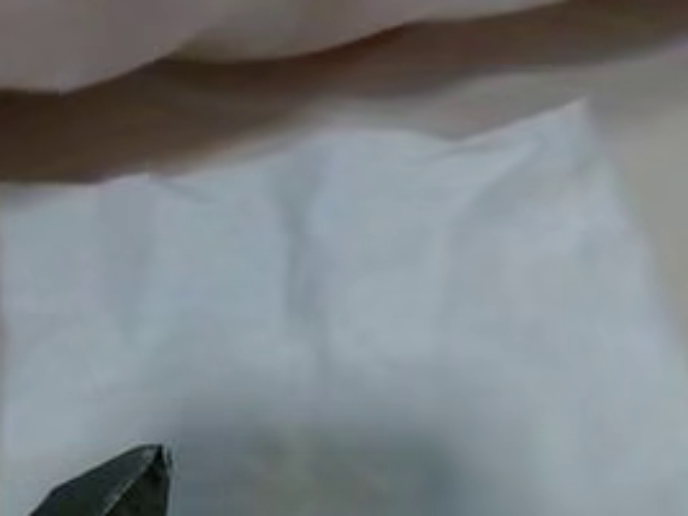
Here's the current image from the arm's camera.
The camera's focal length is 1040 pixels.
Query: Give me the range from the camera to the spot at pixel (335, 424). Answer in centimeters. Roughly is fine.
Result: 13 cm
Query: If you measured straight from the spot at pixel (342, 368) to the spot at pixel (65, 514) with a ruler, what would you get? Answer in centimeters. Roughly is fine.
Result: 6 cm
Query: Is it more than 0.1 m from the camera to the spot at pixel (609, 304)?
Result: yes
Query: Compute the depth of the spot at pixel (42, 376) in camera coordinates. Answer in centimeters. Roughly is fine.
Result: 15 cm
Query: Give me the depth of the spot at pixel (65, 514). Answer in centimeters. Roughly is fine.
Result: 9 cm
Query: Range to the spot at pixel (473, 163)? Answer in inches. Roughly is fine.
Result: 6 in
